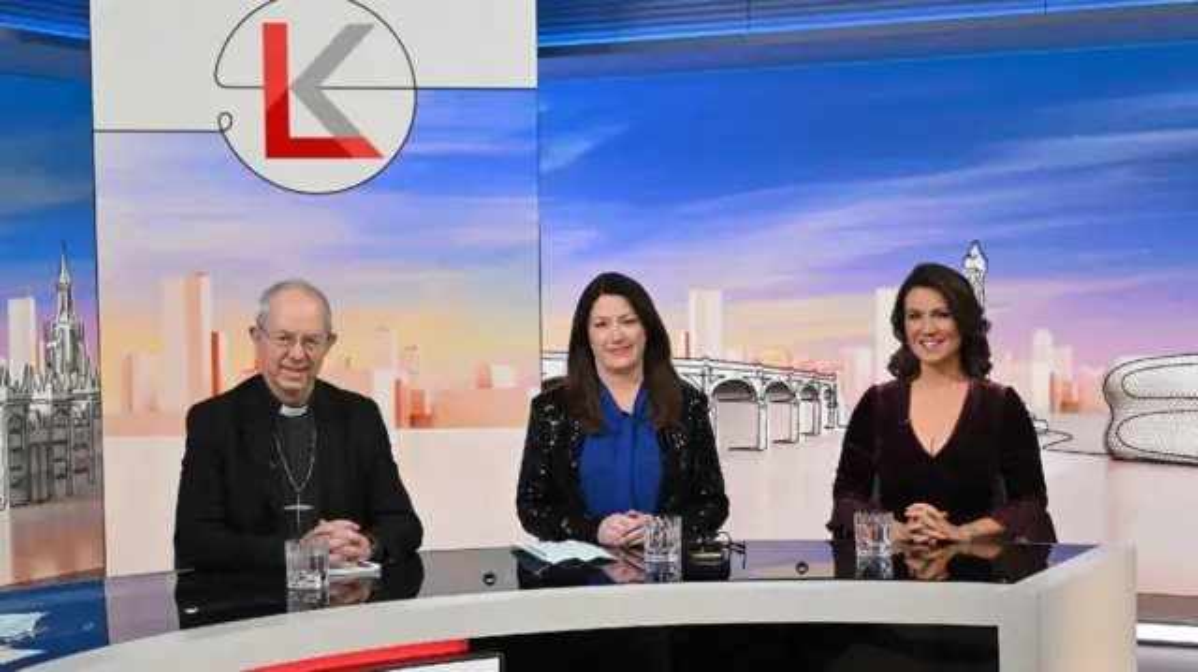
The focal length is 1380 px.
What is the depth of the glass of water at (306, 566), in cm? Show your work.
Edges: (306, 536), (306, 590)
Physical span ≈ 9.2 cm
Span in the image = 590 − 536 = 54 px
Depth = focal length × physical span / span in the image = 1380 × 9.2 / 54 = 235.1 cm
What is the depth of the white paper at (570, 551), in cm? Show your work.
Edges: (514, 547), (615, 560)
Physical span ≈ 19.8 cm
Span in the image = √((615 − 514)² + (560 − 547)²) = 102 px
Depth = focal length × physical span / span in the image = 1380 × 19.8 / 102 = 267.9 cm
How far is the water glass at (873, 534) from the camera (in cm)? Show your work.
Edges: (874, 511), (874, 557)
Physical span ≈ 8.9 cm
Span in the image = 557 − 511 = 46 px
Depth = focal length × physical span / span in the image = 1380 × 8.9 / 46 = 267.0 cm
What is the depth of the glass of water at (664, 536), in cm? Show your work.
Edges: (662, 515), (662, 563)
Physical span ≈ 8.9 cm
Span in the image = 563 − 515 = 48 px
Depth = focal length × physical span / span in the image = 1380 × 8.9 / 48 = 255.9 cm
